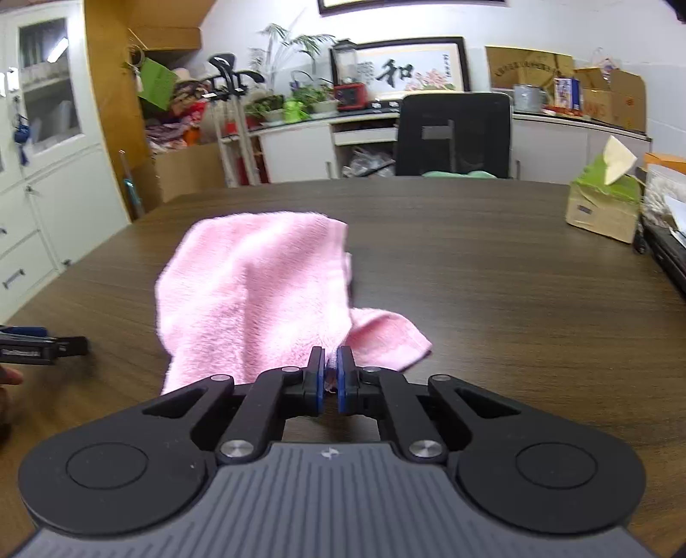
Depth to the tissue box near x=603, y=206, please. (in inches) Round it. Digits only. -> 10
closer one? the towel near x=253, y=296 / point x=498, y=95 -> towel near x=253, y=296
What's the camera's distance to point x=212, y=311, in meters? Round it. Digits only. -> 0.18
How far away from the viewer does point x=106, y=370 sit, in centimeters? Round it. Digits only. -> 21
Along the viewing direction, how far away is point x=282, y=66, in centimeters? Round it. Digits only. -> 170
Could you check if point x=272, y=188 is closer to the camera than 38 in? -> yes
